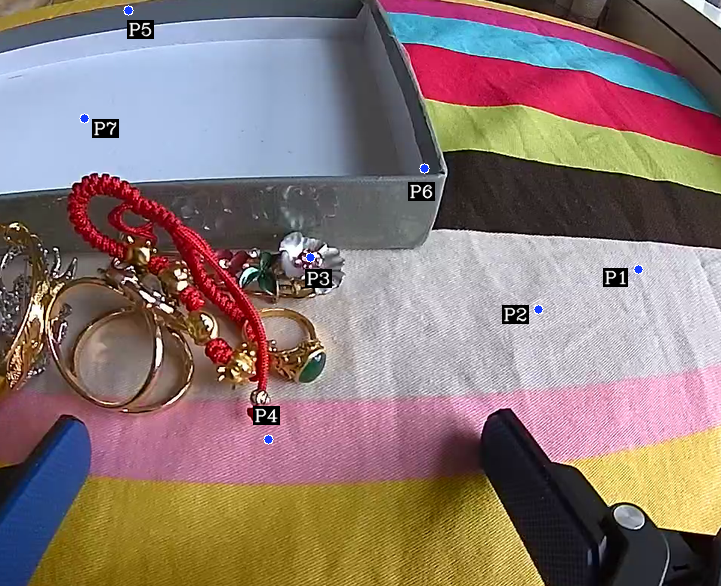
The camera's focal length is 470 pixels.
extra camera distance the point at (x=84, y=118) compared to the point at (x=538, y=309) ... 3.4 centimeters
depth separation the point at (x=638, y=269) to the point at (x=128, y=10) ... 5.1 centimeters
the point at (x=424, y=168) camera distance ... 14.5 centimeters
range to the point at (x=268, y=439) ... 11.3 centimeters
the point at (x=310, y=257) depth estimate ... 13.3 centimeters
